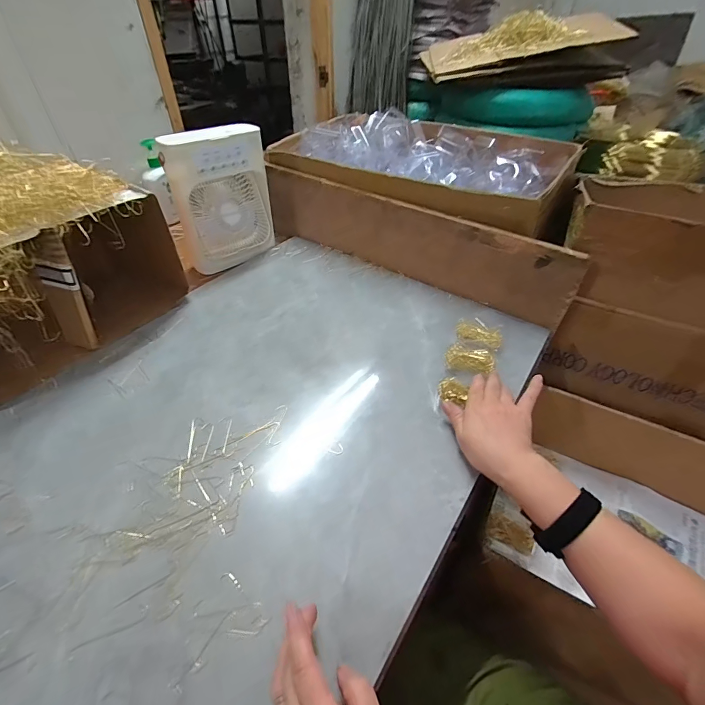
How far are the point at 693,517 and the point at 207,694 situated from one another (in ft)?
2.532

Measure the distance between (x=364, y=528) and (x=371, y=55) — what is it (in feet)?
5.399

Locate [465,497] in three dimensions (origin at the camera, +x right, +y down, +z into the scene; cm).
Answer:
(13.1, 16.8, 43.0)

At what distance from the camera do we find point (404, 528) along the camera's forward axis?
1.322ft

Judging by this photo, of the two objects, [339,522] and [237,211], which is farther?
[237,211]

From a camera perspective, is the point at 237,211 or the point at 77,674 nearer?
the point at 77,674

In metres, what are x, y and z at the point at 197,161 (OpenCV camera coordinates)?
(-0.284, -0.349, 0.678)

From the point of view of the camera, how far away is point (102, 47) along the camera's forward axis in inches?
31.62

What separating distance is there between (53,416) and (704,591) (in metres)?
0.725

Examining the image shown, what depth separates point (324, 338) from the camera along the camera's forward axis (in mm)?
627

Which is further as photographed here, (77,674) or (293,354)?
(293,354)

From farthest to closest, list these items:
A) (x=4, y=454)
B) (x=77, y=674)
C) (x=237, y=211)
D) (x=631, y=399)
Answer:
(x=237, y=211) > (x=631, y=399) > (x=4, y=454) > (x=77, y=674)

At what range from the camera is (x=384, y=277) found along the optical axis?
0.789 meters

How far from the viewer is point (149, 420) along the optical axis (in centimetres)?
49.9

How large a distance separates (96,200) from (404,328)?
49.9 centimetres

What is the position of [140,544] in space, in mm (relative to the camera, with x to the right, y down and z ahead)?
(-219, 199, 385)

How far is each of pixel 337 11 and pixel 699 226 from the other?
1402 millimetres

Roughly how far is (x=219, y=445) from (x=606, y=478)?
0.673 metres

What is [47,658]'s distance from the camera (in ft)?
1.046

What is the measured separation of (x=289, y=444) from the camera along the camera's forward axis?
1.573ft

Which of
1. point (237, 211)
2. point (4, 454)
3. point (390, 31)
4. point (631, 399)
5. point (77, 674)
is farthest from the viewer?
point (390, 31)

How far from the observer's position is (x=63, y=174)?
0.480 metres

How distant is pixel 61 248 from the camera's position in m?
0.517
